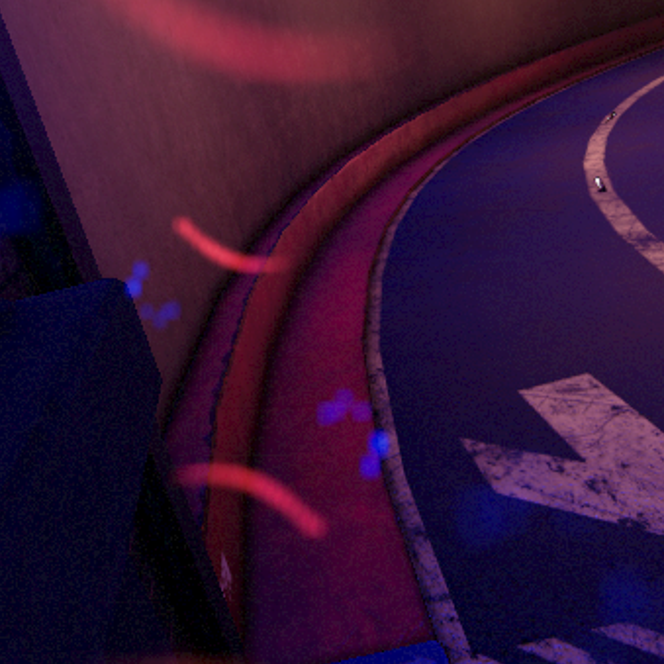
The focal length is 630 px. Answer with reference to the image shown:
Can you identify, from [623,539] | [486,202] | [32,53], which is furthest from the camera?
[486,202]

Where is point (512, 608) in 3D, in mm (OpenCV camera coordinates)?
(1494, 2384, 5585)

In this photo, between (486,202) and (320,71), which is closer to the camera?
(486,202)

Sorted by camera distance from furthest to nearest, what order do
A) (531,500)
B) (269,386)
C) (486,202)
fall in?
(486,202) > (269,386) > (531,500)

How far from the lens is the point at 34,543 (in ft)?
3.23

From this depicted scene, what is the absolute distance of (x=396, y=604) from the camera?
5.64m

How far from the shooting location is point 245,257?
41.5ft

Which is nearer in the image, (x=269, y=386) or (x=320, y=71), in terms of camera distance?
(x=269, y=386)

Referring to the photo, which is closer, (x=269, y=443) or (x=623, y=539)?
(x=623, y=539)

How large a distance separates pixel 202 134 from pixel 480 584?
8793mm

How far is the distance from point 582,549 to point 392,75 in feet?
74.6

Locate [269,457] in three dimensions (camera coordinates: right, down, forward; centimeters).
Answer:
(-87, 167, 816)

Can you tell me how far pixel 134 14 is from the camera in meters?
9.00

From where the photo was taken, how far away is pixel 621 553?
595cm

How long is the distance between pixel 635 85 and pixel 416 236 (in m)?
17.6

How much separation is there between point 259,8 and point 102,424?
1685cm

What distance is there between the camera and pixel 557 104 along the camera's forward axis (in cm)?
2889

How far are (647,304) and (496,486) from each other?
15.6 feet

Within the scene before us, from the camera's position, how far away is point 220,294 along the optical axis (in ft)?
35.2

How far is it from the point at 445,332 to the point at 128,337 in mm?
9198

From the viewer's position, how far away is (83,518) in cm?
122

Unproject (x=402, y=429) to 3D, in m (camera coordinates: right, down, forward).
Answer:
(0.86, 1.31, 8.41)

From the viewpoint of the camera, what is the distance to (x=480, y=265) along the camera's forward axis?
13.3m
